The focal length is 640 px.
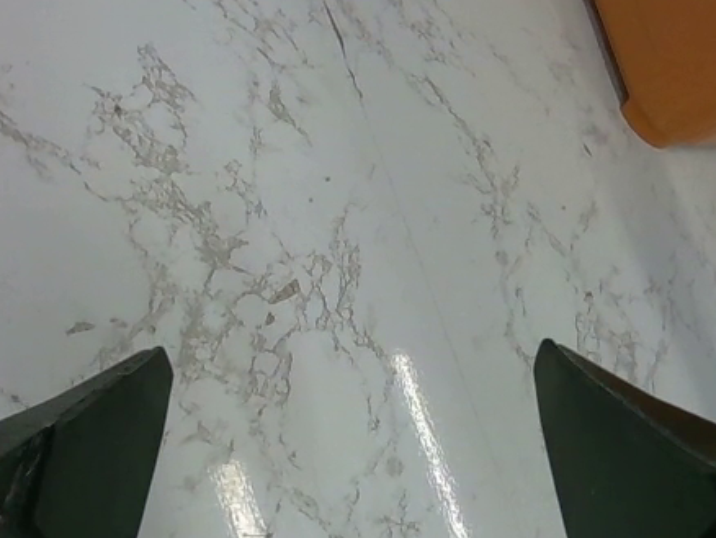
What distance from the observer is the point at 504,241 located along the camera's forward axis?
0.525 metres

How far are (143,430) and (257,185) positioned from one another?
31.4 centimetres

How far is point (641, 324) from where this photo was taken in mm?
579

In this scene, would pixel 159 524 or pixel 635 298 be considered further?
pixel 635 298

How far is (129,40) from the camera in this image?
0.416 m

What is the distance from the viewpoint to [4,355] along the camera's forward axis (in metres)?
0.329

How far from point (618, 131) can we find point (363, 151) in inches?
12.27

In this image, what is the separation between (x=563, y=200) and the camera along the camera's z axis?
57.6 cm

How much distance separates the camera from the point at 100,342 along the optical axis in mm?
354

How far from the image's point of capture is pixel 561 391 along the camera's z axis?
0.129 metres

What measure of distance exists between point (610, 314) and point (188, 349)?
1.221ft

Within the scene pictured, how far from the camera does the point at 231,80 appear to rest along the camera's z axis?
1.459ft

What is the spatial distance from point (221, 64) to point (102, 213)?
140 mm

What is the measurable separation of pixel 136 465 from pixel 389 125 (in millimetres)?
411

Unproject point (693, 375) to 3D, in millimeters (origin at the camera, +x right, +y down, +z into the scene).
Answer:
(314, 100, 595)

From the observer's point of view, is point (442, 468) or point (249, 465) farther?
point (442, 468)

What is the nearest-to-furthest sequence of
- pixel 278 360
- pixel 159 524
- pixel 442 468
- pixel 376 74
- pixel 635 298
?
pixel 159 524, pixel 278 360, pixel 442 468, pixel 376 74, pixel 635 298

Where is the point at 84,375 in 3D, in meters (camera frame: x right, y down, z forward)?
(-0.149, 0.058, 0.345)

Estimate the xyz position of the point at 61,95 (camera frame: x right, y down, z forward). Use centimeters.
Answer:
(-17.9, -10.4, 38.4)

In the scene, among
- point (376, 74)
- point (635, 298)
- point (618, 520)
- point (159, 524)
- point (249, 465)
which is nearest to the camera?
point (618, 520)

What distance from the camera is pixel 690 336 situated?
23.99 inches

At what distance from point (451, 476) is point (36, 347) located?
275mm

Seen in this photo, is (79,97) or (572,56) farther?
(572,56)
